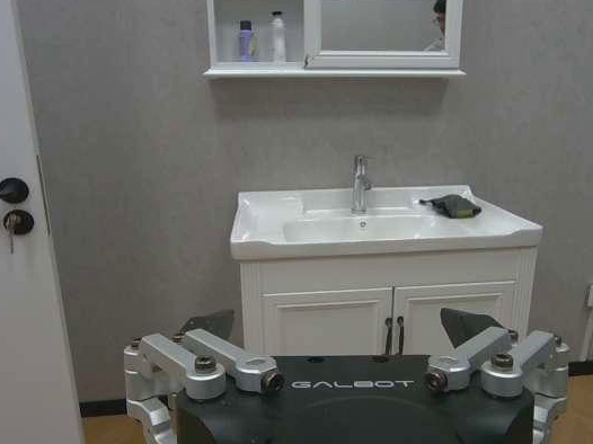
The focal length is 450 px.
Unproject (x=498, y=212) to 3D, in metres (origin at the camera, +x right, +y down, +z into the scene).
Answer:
(0.609, -0.029, 1.310)

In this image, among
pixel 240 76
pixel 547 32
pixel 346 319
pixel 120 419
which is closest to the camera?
pixel 346 319

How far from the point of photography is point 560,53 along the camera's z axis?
1461 mm

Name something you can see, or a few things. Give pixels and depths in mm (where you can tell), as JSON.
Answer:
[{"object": "purple bottle", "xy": [246, 41], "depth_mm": 1315}, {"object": "dark towel", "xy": [451, 205], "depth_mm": 1389}, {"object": "white washbasin", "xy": [280, 233]}, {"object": "cabinet", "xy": [260, 70], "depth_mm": 1296}, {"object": "white bottle", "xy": [277, 38], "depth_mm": 1319}]

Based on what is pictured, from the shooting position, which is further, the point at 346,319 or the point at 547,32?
the point at 547,32

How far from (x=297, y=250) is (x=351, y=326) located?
25.6 centimetres

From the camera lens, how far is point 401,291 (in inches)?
44.41

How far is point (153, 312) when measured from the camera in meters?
1.586

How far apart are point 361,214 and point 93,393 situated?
1.171 metres

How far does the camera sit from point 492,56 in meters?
1.446

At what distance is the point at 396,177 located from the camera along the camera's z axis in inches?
60.11

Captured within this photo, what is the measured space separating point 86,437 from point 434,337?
119.4 centimetres

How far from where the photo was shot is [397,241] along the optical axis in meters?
1.076

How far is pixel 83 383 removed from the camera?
1.616 meters

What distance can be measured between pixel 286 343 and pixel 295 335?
0.102 feet

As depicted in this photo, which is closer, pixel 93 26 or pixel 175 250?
pixel 93 26

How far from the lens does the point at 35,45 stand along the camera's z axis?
4.394 feet

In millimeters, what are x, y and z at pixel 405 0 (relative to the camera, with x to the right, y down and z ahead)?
(328, -668, 1309)
